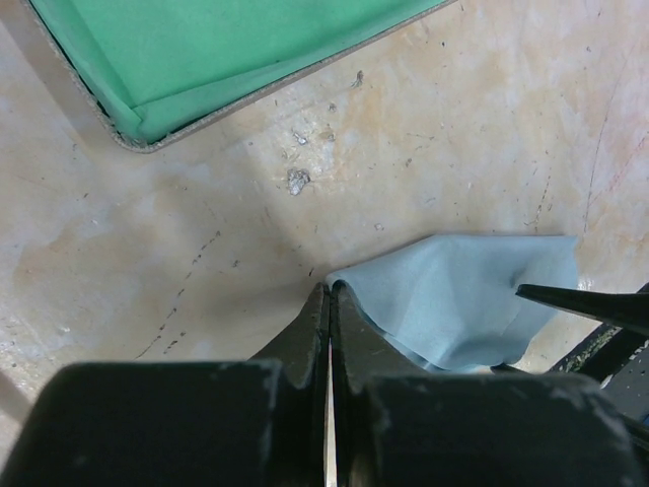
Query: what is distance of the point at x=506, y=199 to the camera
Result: Somewhere near 19 cm.
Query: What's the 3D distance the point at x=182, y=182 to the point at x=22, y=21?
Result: I get 5 cm.
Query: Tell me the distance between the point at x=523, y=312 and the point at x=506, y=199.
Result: I get 6 cm.
